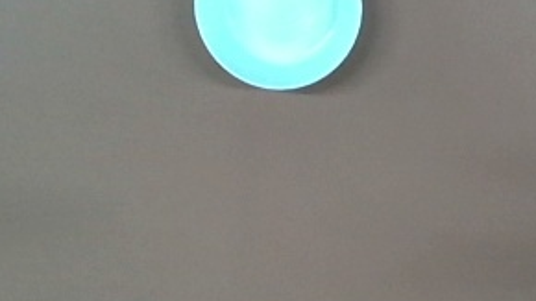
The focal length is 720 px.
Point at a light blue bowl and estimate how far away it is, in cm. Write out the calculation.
Pixel: (278, 0)
Edges: (194, 5), (361, 5)
Span in the image = 361 - 194 = 167 px
Physical span ≈ 12.1 cm
Distance = focal length · physical span / span in the image = 720 · 12.1 / 167 = 52.2 cm
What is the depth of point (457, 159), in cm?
59.2
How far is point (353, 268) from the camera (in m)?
0.612
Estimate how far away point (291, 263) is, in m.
0.609
